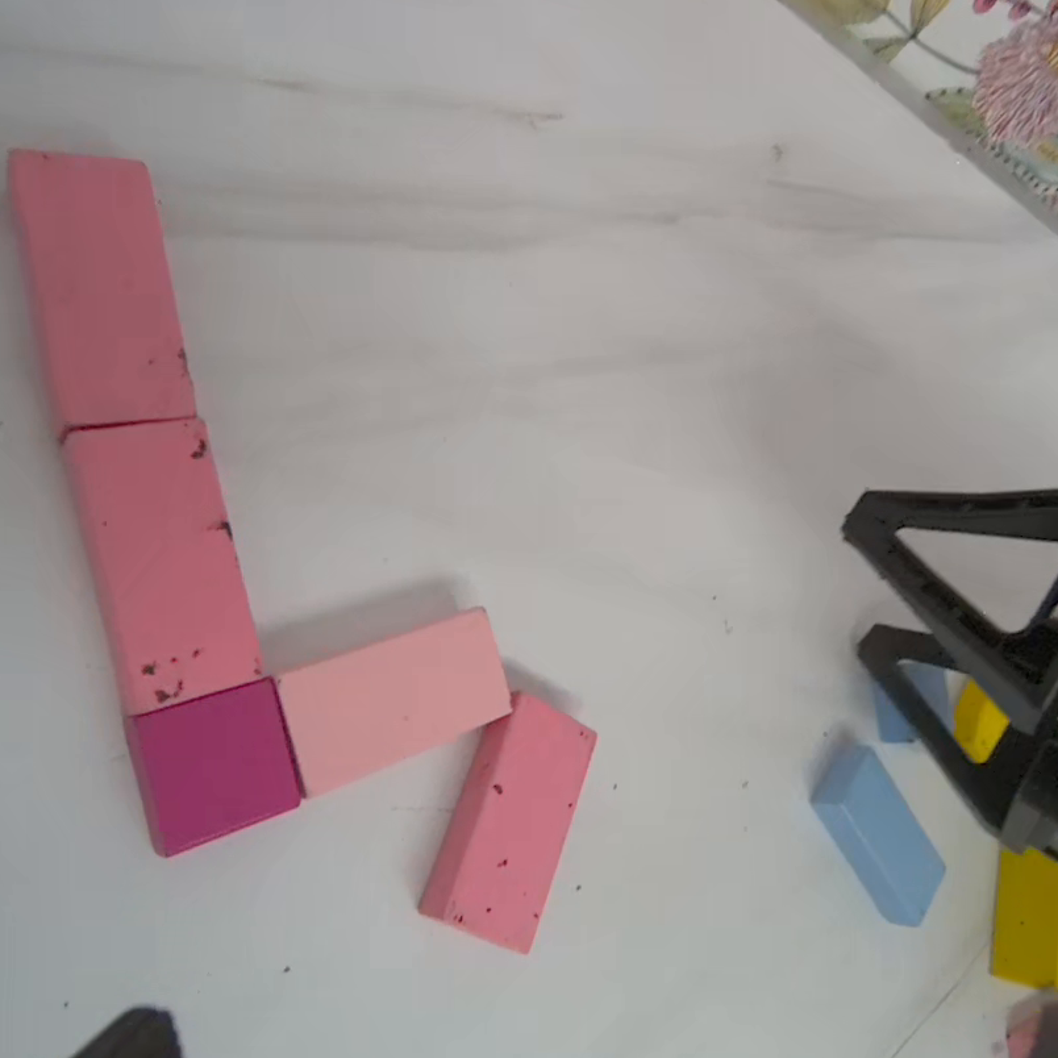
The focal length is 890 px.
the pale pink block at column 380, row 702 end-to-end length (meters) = 0.06
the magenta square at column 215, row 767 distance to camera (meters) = 0.20
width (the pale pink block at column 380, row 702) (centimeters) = 3
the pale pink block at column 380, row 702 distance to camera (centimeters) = 22
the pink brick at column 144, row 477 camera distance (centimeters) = 20
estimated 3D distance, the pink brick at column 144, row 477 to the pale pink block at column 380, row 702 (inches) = 3
